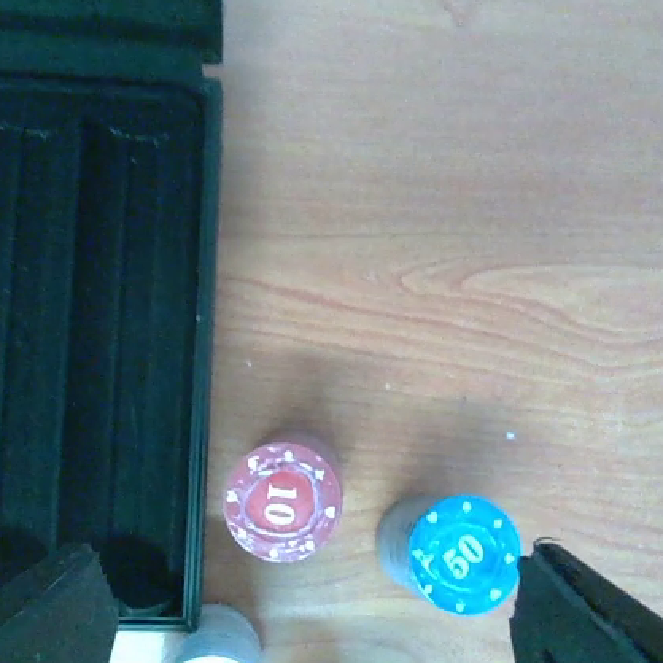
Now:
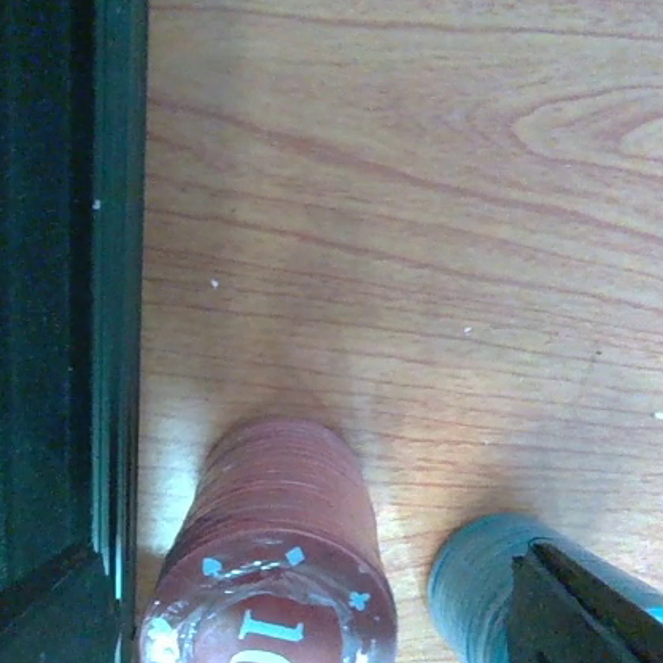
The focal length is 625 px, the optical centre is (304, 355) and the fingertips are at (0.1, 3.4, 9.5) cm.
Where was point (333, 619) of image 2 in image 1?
[309, 484]
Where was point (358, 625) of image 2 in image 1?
[316, 487]
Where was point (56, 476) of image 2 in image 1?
[168, 463]
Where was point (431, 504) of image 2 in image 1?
[375, 490]
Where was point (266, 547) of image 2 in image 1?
[274, 451]
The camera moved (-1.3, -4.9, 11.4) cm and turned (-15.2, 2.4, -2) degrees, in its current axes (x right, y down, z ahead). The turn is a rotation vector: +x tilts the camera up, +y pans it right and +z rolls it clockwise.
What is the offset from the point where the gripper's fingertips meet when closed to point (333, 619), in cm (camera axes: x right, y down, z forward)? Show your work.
In image 1: (309, 484)
Lens distortion: small
Without the rotation = (309, 484) rotated by (15.2, -2.4, 2) degrees = (281, 316)
Disparity in y = 316 - 619 = -303 px
Pixels from centre = 316 - 355 = -39 px
Depth = (focal length * move down - pixels from centre * move ahead) / disparity = (625 * (-4.9) - (-39) * 11.4) / (-303) = (-3062.5 - (-444.6)) / (-303) = -2617.9 / (-303) = 8.6 cm
Right of the camera = (x - centre x) * depth / focal length = (333 - 304) * 8.6 / 625 = 0.4 cm
Down from the camera = (y - centre y) * depth / focal length = (619 - 355) * 8.6 / 625 = 3.6 cm
From the fingertips = (right, down, depth) - fingertips = (0.4, 3.6, 8.6) - (0.1, 3.4, 9.5) = (0.3, 0.2, -0.9) cm
Would closing now pinch that exact spot? yes
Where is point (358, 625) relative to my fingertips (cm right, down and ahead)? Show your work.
In image 1: (316, 487)
Lens distortion: small
Without the rotation = (316, 487) rotated by (15.2, -2.4, 2) degrees = (288, 319)
Disparity in y = 319 - 625 = -306 px
Pixels from centre = 319 - 355 = -36 px
Depth = (focal length * move down - pixels from centre * move ahead) / disparity = (625 * (-4.9) - (-36) * 11.4) / (-306) = (-3062.5 - (-410.4)) / (-306) = -2652.1 / (-306) = 8.7 cm
Right of the camera = (x - centre x) * depth / focal length = (358 - 304) * 8.7 / 625 = 0.8 cm
Down from the camera = (y - centre y) * depth / focal length = (625 - 355) * 8.7 / 625 = 3.8 cm
From the fingertips = (right, down, depth) - fingertips = (0.8, 3.8, 8.7) - (0.1, 3.4, 9.5) = (0.7, 0.4, -0.8) cm
Would closing now pinch that exact spot? yes
